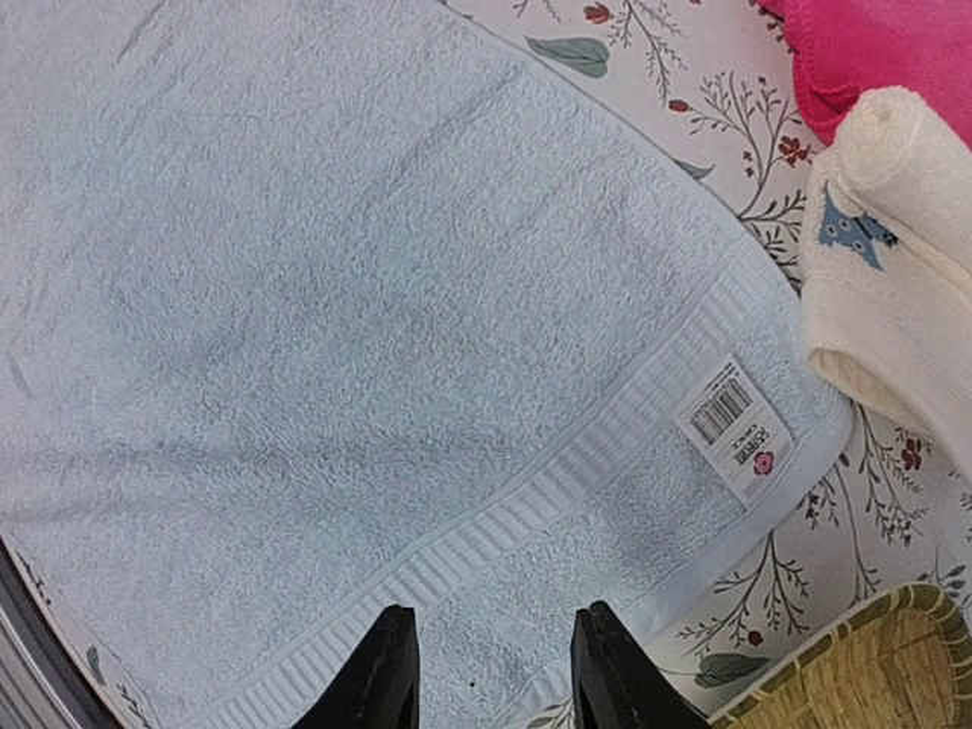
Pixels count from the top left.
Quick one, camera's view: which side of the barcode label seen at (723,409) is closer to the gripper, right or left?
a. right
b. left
b

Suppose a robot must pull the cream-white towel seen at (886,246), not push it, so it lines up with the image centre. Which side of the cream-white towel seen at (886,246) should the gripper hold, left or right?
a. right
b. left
b

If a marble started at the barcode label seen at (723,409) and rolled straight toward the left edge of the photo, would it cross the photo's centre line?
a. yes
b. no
a

